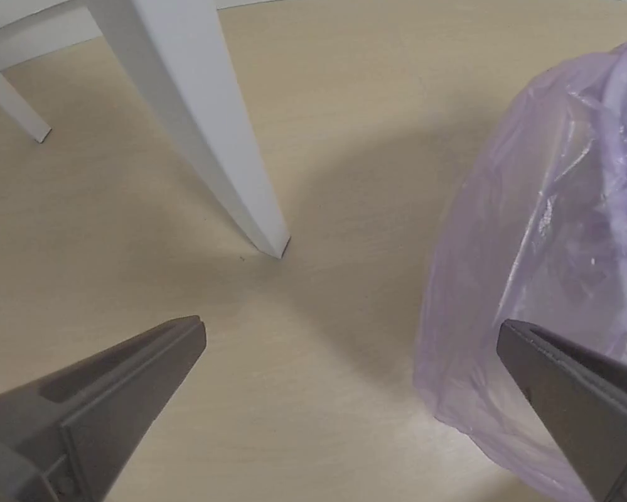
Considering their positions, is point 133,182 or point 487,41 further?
point 487,41

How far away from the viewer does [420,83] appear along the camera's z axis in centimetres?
36.9

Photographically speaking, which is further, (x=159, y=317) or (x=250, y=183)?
(x=159, y=317)

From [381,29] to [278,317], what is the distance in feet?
1.341

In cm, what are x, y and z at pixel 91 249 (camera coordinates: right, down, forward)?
(-24.3, 0.9, 32.7)

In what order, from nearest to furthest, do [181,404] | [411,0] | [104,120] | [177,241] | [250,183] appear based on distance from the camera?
1. [250,183]
2. [181,404]
3. [177,241]
4. [104,120]
5. [411,0]

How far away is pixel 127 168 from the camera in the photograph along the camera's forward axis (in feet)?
1.143

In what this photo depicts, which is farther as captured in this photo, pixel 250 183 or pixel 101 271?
pixel 101 271

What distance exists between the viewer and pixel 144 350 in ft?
0.266

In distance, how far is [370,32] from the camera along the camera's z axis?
15.38 inches

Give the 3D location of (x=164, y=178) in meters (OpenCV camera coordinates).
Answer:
(-0.169, -0.074, 0.344)

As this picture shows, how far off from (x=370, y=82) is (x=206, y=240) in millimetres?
276

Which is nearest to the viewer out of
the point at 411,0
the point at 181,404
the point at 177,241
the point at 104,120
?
the point at 181,404

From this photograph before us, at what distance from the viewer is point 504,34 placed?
0.389 meters

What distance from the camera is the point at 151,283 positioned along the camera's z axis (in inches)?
12.57

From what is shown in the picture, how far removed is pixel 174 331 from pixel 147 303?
0.828ft

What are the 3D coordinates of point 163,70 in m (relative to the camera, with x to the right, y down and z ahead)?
(-0.043, -0.047, 0.076)

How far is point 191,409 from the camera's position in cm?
29.4

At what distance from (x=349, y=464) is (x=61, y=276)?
34.6 cm

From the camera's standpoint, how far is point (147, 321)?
1.021ft

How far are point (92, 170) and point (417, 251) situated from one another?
386mm

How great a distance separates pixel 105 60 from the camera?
0.390 meters

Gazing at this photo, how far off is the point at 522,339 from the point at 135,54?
0.135 meters
